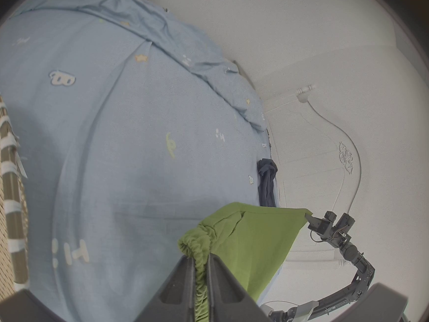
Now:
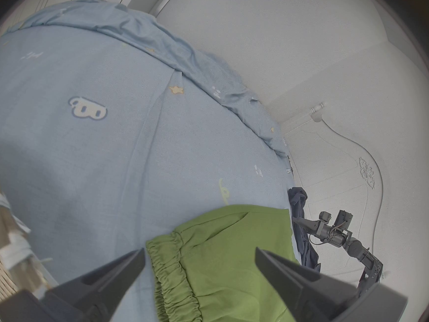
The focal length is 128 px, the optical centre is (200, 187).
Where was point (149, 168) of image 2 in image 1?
[101, 118]
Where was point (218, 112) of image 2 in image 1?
[183, 78]
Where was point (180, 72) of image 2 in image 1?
[150, 42]
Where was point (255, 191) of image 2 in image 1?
[209, 150]
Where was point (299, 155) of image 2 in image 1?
[279, 132]
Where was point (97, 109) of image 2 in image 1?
[69, 78]
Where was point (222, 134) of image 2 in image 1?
[181, 97]
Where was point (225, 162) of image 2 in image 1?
[178, 120]
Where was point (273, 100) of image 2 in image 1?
[262, 77]
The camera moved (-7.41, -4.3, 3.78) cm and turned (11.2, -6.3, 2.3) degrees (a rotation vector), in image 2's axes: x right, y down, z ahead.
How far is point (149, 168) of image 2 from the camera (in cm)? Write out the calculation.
Match in image 1: (101, 118)
Lens distortion: too large to triangulate
Depth by eye: about 13.8 cm
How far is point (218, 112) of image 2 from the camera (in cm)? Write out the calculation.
Match in image 1: (183, 78)
Lens distortion: too large to triangulate
Depth by eye: about 32.6 cm
